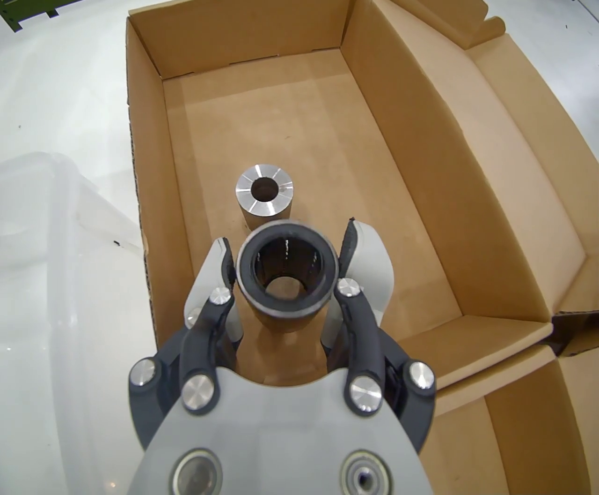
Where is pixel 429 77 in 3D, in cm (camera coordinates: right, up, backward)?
(10.0, 11.8, -15.4)

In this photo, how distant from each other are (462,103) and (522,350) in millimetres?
172

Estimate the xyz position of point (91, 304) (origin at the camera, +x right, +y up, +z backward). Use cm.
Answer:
(-16.0, -5.2, -17.2)

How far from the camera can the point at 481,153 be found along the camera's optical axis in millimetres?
142

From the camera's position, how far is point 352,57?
0.739 feet

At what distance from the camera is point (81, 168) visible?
0.203m

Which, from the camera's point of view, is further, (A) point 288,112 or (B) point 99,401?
(A) point 288,112

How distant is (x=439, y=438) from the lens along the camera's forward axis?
0.496 feet

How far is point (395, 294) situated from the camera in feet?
0.581

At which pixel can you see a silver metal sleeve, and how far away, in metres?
(264,213), 0.140 metres

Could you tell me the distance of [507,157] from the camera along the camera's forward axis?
0.162 meters

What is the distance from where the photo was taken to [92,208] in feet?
0.630

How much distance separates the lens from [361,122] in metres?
0.218

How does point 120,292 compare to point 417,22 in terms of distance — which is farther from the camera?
point 417,22

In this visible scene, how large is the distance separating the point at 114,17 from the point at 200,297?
1.325 ft

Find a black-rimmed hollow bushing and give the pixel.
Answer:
(286, 310)

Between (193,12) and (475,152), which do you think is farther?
(193,12)

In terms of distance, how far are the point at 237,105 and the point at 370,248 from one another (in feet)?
0.661

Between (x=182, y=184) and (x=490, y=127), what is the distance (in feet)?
0.871
